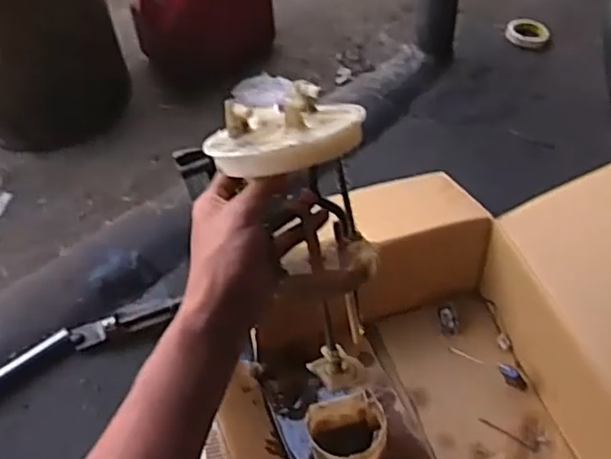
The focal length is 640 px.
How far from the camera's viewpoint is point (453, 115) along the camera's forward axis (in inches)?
59.49

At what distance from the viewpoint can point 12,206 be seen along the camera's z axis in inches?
54.49

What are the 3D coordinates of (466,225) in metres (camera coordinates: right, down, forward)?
(0.264, -0.005, 1.049)

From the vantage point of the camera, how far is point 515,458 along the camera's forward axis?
971 millimetres

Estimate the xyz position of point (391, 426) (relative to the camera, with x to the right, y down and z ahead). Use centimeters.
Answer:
(14.1, 32.1, 101.6)

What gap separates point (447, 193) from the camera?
44.56 inches

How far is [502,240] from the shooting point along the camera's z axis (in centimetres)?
101.0

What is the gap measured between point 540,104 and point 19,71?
1066 millimetres

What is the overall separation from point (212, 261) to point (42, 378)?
0.801 m

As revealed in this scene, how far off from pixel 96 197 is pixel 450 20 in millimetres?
868

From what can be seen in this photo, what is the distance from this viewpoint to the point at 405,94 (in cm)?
149.9

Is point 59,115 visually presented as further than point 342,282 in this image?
Yes

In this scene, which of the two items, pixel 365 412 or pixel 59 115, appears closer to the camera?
pixel 365 412

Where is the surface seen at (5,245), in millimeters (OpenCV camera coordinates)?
(-603, 35, 1310)

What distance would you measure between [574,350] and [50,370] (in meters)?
0.860

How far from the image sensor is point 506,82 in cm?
143.0

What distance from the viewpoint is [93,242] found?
1274mm

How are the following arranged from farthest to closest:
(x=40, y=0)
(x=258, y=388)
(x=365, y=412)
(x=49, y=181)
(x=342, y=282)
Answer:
(x=49, y=181)
(x=40, y=0)
(x=258, y=388)
(x=365, y=412)
(x=342, y=282)

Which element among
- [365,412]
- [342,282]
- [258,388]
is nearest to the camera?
[342,282]

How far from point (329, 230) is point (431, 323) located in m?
0.605

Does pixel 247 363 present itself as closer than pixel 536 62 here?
Yes

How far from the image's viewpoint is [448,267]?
1.091 metres

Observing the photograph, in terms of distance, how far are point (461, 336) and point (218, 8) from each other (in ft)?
3.098
